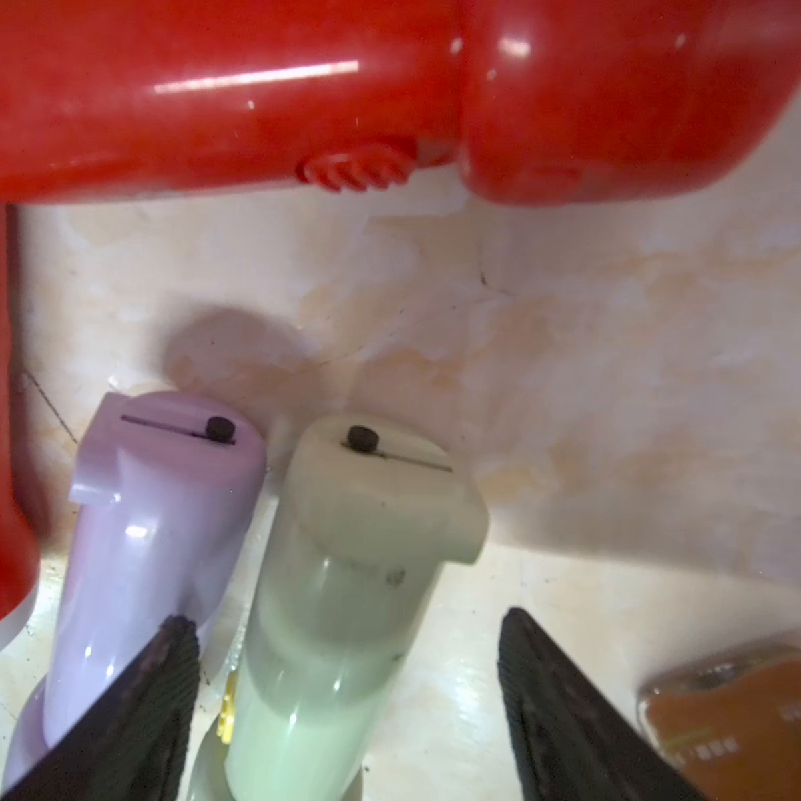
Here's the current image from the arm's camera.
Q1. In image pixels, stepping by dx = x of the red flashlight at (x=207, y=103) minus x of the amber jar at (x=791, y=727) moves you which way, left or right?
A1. left

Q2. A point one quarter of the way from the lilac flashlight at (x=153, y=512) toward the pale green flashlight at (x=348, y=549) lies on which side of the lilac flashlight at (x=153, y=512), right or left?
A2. right

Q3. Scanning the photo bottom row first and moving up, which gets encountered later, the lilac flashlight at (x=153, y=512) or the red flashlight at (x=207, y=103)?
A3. the red flashlight

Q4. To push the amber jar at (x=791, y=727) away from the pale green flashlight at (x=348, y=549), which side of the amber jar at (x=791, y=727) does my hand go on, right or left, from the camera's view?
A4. left

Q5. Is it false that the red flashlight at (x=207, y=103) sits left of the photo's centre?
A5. no

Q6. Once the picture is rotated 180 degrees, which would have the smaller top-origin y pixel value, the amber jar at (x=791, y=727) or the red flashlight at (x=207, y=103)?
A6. the amber jar

